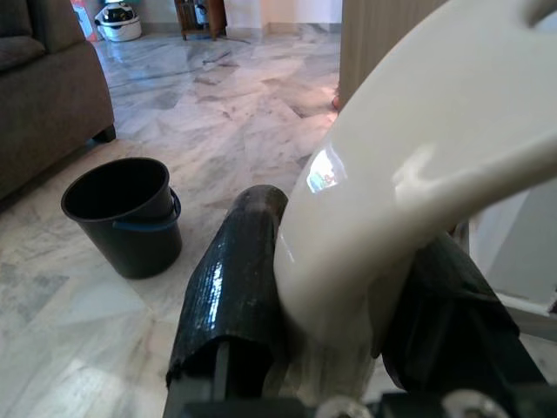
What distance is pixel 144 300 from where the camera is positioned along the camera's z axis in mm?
976

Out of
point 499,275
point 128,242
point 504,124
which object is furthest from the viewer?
point 128,242

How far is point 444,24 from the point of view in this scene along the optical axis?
62 millimetres

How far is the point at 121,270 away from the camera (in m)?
1.007

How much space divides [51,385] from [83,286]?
0.277m

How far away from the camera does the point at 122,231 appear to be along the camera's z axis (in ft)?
2.831

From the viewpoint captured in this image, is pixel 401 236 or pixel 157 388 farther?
pixel 157 388

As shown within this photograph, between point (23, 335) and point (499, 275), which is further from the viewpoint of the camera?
point (23, 335)

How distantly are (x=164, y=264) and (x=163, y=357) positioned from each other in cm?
27.1

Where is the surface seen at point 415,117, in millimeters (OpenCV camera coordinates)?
(23, -15, 60)

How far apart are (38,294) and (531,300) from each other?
128.4 centimetres

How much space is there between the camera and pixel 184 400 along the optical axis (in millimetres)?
73

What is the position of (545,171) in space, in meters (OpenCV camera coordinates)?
(0.041, -0.005, 0.054)

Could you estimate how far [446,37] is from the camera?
0.060 meters

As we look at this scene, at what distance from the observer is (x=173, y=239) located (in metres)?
1.028

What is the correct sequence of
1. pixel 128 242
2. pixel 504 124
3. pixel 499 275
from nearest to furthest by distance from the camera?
1. pixel 504 124
2. pixel 499 275
3. pixel 128 242

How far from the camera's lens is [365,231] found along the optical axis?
65 millimetres

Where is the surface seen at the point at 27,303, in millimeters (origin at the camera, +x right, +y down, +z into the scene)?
(-717, 285, 1011)

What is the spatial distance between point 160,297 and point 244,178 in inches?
22.41

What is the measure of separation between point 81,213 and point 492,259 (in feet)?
3.408

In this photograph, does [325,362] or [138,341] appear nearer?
[325,362]

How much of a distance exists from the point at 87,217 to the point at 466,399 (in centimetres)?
108.8

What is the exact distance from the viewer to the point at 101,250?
3.139 ft
